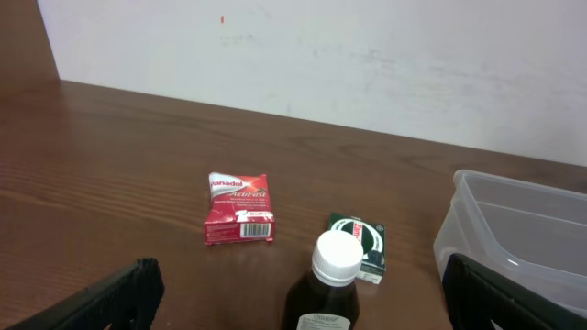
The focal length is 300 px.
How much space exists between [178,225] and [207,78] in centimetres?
35.5

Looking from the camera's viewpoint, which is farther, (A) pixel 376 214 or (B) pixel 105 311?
(A) pixel 376 214

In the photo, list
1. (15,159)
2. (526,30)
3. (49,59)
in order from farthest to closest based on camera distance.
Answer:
(49,59), (526,30), (15,159)

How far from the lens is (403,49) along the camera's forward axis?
0.516 m

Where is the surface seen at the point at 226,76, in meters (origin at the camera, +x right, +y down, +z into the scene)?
(-0.136, -0.174, 0.579)

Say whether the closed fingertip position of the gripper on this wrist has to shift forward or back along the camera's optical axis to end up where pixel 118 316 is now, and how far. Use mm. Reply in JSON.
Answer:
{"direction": "back", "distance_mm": 20}

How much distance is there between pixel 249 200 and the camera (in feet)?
1.066

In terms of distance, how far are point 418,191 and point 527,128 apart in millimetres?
305

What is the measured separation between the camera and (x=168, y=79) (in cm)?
59.7

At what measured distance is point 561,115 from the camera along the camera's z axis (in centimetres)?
54.7

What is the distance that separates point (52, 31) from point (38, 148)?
0.307 metres

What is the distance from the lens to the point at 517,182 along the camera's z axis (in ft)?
1.027

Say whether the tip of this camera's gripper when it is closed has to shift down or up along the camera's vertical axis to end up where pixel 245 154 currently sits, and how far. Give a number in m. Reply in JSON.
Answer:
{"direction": "up", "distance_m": 0.052}

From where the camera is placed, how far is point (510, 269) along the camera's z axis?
21.4 cm

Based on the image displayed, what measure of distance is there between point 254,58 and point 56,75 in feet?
1.425

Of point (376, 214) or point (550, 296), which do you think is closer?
point (550, 296)

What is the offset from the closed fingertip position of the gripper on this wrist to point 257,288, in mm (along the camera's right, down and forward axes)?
(-35, 80, 180)

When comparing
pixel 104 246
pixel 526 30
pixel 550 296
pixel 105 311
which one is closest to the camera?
pixel 105 311

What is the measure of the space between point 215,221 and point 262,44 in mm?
367

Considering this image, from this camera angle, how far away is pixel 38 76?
0.584 meters

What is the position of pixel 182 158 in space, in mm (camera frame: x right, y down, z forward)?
(-170, -11, 442)

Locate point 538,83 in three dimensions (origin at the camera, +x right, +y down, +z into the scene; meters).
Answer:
(0.431, -0.145, 0.522)

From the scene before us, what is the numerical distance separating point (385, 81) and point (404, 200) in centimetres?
24.1

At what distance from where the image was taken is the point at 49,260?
0.884ft

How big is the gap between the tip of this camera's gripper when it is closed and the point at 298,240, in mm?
243

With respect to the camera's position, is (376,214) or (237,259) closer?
(237,259)

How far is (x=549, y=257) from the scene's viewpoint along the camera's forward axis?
1.143ft
